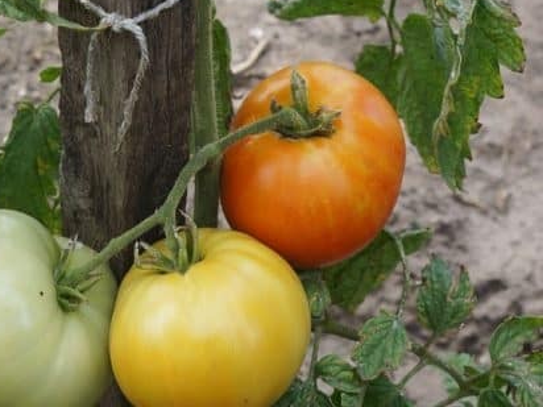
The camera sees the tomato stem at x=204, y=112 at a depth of 79.0 cm.
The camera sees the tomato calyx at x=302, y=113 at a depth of 75.2 cm.
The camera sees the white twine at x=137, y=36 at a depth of 72.7 cm.
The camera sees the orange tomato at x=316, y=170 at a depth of 74.0 cm.
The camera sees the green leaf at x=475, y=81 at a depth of 74.5 cm.
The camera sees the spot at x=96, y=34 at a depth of 73.5 cm.
